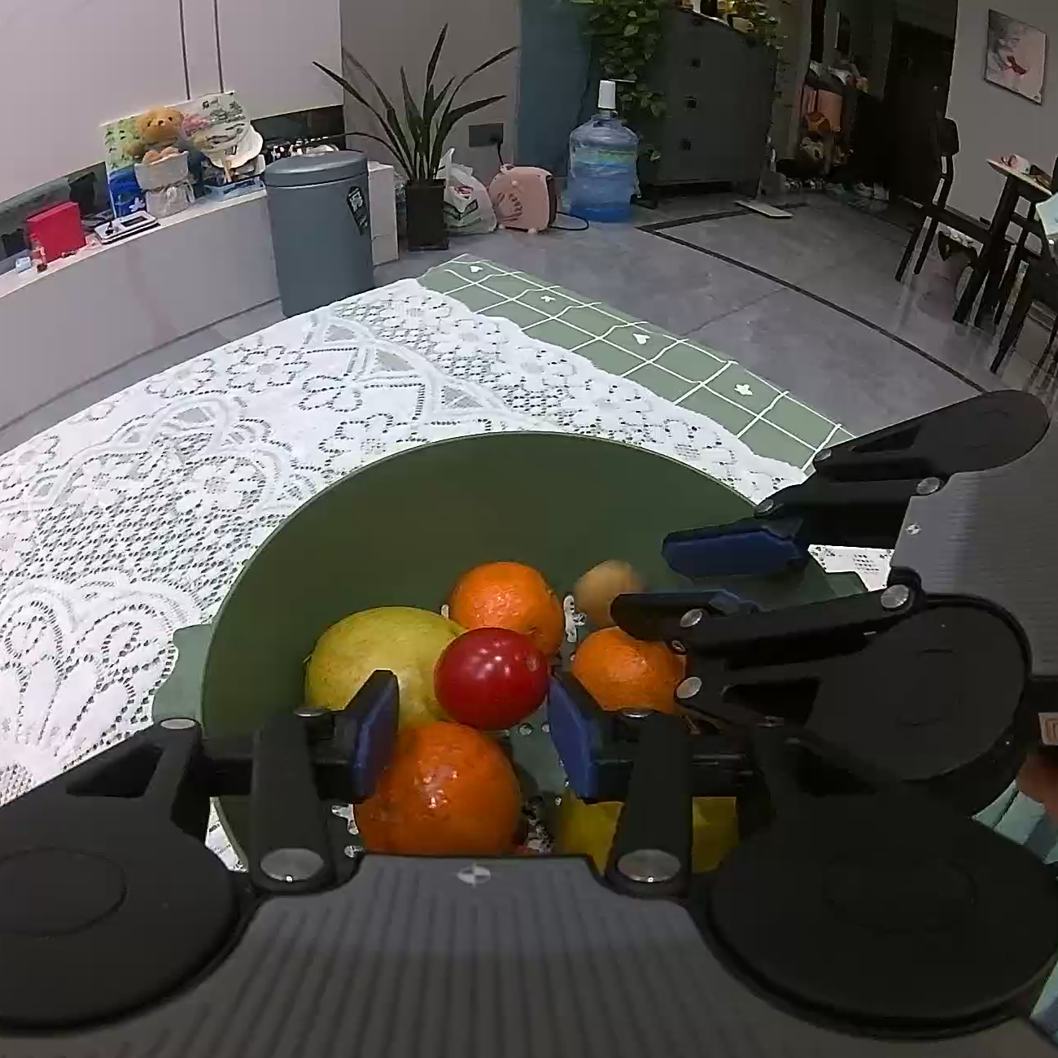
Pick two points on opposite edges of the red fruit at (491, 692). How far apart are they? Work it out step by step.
Real span ≈ 2.6 cm
Opposite edges: (491, 627), (491, 730)
Span in pixels = 730 - 627 = 103 px
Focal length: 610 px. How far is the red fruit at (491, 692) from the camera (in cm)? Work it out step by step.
Depth = focal length · real span / span in pixels = 610 · 2.6 / 103 = 15.4 cm
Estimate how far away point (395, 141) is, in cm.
154.3
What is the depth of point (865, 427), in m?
1.145
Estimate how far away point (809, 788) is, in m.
0.080
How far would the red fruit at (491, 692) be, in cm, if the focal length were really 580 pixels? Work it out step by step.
Depth = focal length · real span / span in pixels = 580 · 2.6 / 103 = 14.6 cm
